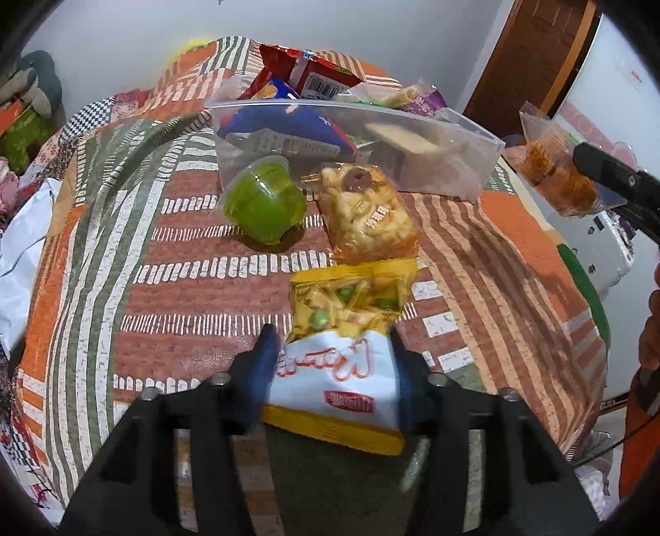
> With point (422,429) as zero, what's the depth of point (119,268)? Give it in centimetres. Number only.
7.2
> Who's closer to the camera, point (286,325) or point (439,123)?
point (286,325)
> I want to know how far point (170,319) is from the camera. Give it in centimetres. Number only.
11.8
